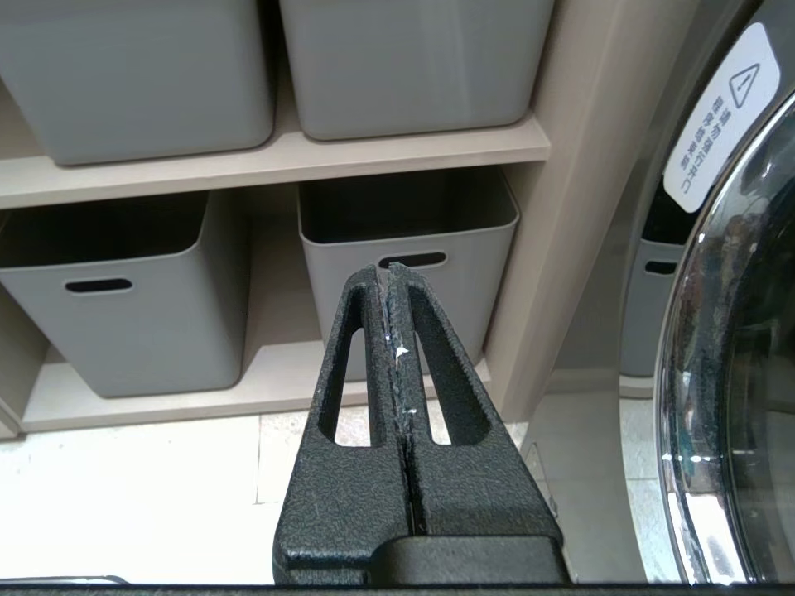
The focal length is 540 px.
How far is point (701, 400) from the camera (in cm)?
35.0
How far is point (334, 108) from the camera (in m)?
0.51
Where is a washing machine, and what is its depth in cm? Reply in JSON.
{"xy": [744, 319], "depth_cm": 31.9}
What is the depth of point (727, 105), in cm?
28.5
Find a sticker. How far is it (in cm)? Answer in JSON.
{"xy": [737, 96], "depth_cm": 27.8}
